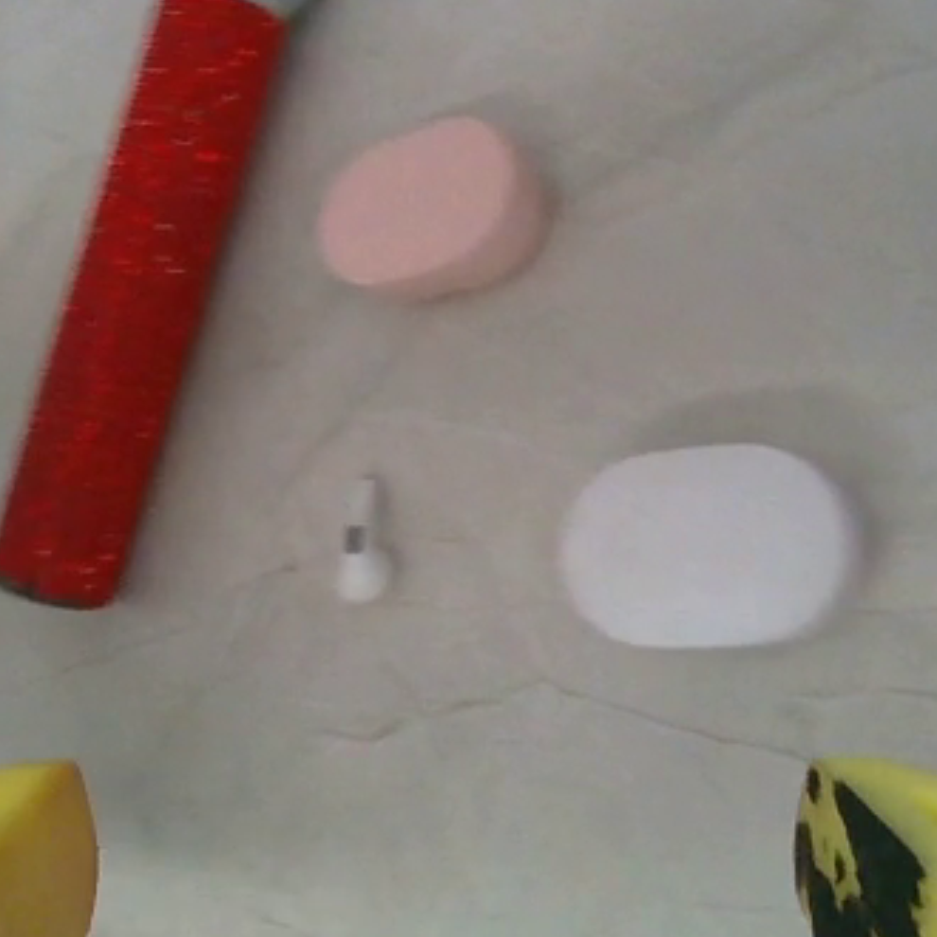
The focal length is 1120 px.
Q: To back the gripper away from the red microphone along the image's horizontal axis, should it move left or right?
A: Right.
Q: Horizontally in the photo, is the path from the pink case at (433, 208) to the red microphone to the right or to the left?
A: Left.
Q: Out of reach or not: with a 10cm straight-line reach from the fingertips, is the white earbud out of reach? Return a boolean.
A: True
